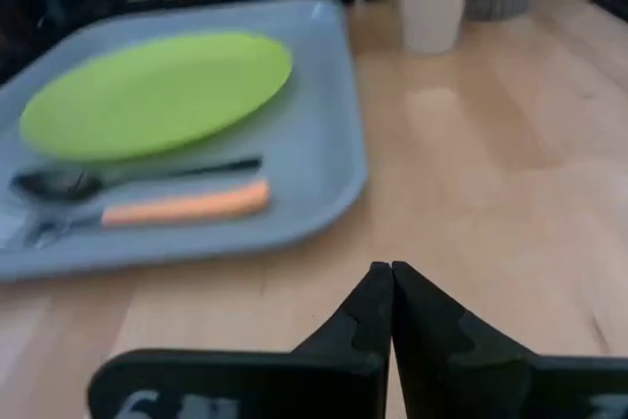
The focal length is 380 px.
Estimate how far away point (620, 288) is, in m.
0.212
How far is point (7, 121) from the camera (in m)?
0.356
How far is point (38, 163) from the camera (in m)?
0.319
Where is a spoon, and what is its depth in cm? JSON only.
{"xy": [109, 180], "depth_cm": 29.3}
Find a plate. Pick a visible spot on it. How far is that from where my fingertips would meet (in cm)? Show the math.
Where the fingertips would meet: at (389, 279), depth ~ 11.0 cm
Plate: at (159, 90), depth ~ 39.7 cm
Ahead = object depth - fingertip depth = 39.7 - 11.0 = 28.7 cm
Right of the fingertips ~ -21.7 cm
Down from the fingertips ~ -15.0 cm
Total distance = sqrt(ahead**2 + right**2 + down**2) = sqrt(28.7**2 + (-21.7)**2 + (-15.0)**2) = 39.0 cm
